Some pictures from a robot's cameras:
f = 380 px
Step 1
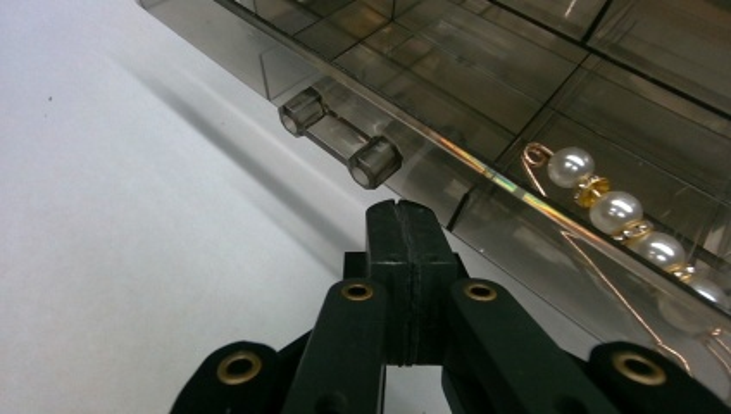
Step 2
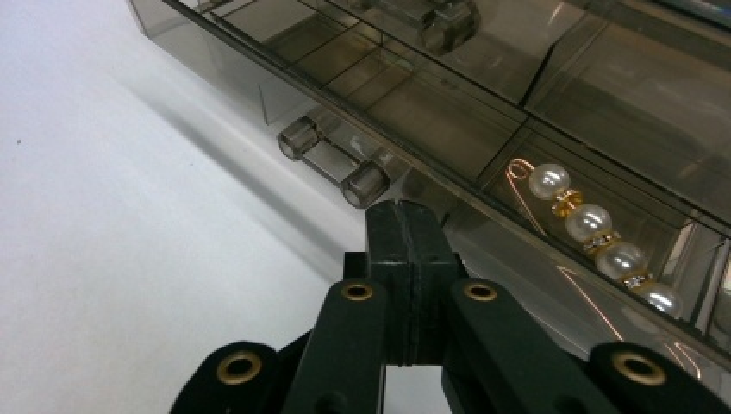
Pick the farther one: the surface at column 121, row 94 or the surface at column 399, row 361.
the surface at column 121, row 94
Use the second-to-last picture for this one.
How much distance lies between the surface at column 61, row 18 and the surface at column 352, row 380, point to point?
257 mm
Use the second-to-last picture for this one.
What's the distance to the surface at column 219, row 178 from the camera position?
154 mm
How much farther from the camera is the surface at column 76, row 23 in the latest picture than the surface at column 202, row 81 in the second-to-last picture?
40 mm
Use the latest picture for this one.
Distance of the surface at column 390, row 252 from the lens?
80 mm
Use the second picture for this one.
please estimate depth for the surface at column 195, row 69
204 mm
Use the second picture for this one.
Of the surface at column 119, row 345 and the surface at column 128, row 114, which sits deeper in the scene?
the surface at column 128, row 114
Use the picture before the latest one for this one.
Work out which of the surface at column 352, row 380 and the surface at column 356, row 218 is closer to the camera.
the surface at column 352, row 380
